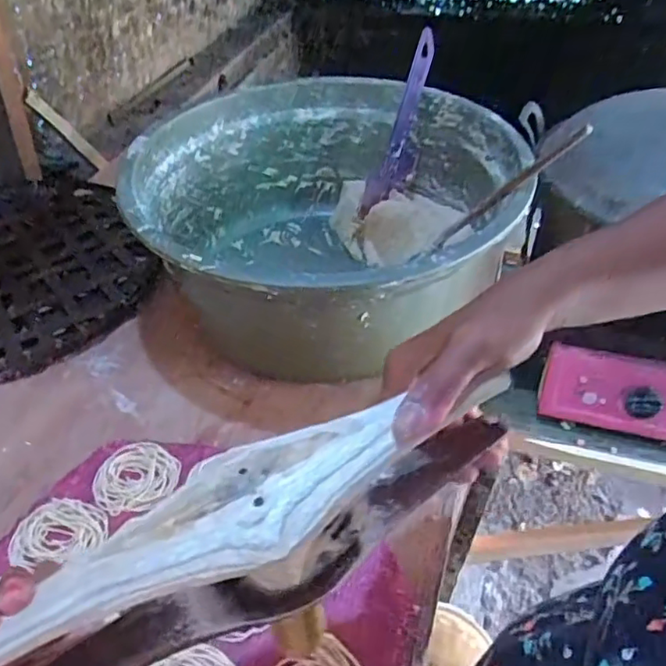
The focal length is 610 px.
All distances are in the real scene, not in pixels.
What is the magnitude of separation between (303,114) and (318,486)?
623 mm

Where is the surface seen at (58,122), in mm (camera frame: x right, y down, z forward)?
(-474, -360, 1039)

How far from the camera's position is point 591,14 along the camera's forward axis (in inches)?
71.01

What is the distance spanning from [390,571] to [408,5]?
1.79 metres

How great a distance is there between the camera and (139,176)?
0.64 meters

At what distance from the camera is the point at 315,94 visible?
78.6cm

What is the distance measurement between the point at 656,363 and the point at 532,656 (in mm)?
627

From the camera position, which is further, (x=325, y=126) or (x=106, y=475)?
(x=325, y=126)

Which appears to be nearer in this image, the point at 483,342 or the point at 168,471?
the point at 483,342

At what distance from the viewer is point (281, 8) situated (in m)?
1.94

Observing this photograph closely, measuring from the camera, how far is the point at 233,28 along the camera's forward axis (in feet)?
5.89

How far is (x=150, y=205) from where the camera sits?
66.5 cm

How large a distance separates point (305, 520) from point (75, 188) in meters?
0.79

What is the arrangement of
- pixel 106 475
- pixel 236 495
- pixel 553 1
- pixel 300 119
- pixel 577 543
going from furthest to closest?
pixel 553 1 → pixel 577 543 → pixel 300 119 → pixel 106 475 → pixel 236 495

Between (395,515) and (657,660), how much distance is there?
5.33 inches

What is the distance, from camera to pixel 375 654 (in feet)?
1.39

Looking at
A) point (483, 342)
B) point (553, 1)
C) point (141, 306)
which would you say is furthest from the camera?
point (553, 1)

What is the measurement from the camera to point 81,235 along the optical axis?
81.5 centimetres

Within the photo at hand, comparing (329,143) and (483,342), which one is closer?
(483,342)

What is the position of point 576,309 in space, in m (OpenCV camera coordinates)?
(0.143, -0.013, 0.377)

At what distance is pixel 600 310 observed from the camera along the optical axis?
1.264 feet

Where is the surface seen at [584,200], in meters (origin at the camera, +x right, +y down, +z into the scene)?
(0.324, -0.171, 0.839)

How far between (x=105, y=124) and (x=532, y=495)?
1.37 meters
